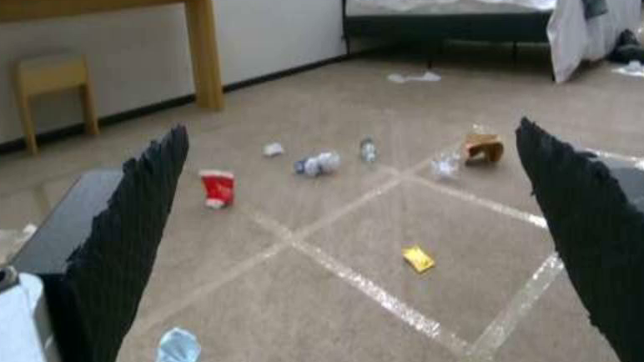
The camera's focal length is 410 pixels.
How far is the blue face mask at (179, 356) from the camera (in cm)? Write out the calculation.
Physical size ~ 8.0 cm
Endpoints: (158, 354), (198, 358)
Apparent size = sqrt((198 - 158)**2 + (358 - 354)**2) = 40 px
Distance = focal length * physical size / apparent size = 410 * 8.0 / 40 = 82.0 cm
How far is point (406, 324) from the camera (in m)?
0.897
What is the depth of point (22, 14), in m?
2.315
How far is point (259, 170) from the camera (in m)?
1.772
